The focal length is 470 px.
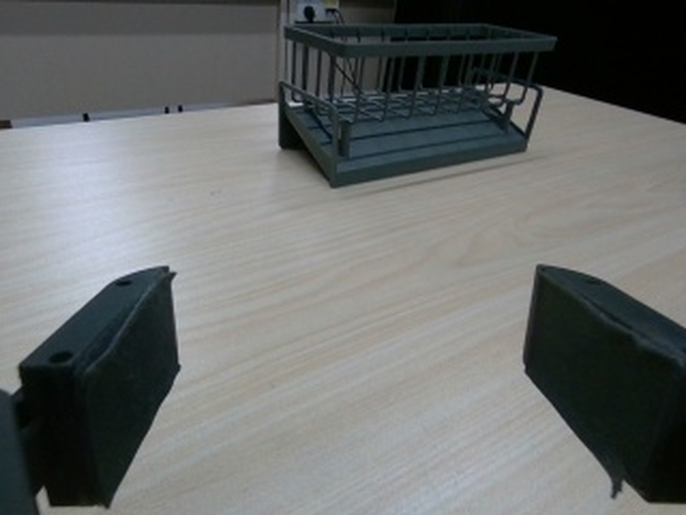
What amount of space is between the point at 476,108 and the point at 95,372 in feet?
1.62

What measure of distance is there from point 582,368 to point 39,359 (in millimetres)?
87

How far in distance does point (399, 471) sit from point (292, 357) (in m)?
0.07

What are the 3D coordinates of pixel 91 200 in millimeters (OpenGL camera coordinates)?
(-184, 41, -328)

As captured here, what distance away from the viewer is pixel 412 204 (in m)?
0.37

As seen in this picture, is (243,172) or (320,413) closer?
(320,413)

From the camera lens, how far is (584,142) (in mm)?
562

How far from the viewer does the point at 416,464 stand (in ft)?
0.59

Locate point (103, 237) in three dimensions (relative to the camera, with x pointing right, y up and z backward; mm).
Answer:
(-153, 13, -288)

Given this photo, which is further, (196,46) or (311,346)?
(196,46)

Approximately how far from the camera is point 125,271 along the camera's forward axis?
0.857 feet

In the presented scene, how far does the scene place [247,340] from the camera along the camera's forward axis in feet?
0.74

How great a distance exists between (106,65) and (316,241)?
1.46 metres

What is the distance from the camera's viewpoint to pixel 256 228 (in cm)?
31.6

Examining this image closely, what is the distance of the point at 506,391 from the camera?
216mm

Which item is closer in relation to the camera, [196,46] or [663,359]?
[663,359]

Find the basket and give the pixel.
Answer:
(412, 97)

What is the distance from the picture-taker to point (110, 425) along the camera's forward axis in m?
0.07
